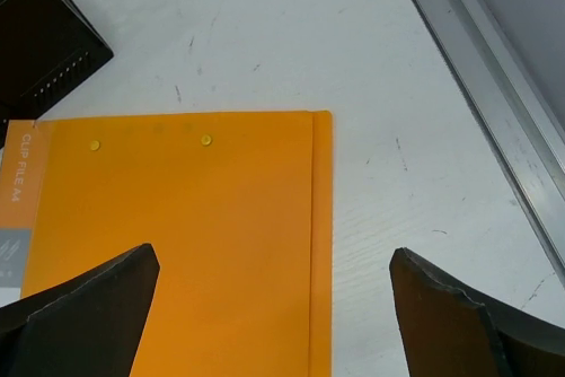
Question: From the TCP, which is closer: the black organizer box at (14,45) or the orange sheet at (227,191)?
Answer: The orange sheet.

